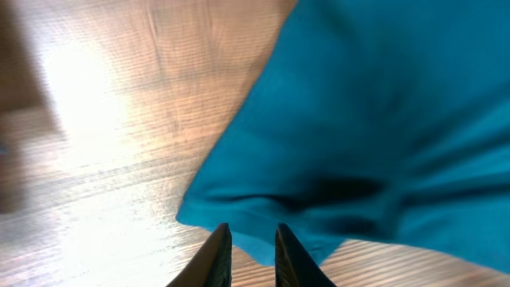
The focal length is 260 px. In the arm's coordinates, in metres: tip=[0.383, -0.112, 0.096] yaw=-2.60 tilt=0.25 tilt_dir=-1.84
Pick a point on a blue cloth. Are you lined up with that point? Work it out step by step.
Blue cloth: pixel (360, 154)
Going straight down, the gripper lands at: (228, 148)
Gap right in the image: about 0.114 m
Gap up in the image: about -0.012 m
Image right, in the arm's axes = (cos(yaw), sin(yaw)) = (cos(-2.60), sin(-2.60)) = (-0.857, -0.516)
Image up, in the arm's axes = (-sin(yaw), cos(yaw)) = (0.516, -0.857)
Move = gap right * image right + gap up * image up = 0.114 * (-0.857, -0.516) + (-0.012) * (0.516, -0.857) = (-0.104, -0.049) m
Goal = tip + move = (0.383, -0.112) + (-0.104, -0.049) = (0.279, -0.161) m
Distance to move = sqrt((-0.104)^2 + (-0.049)^2) = 0.115 m
Lined up (within 0.02 m)? 0.115 >= 0.02, so no
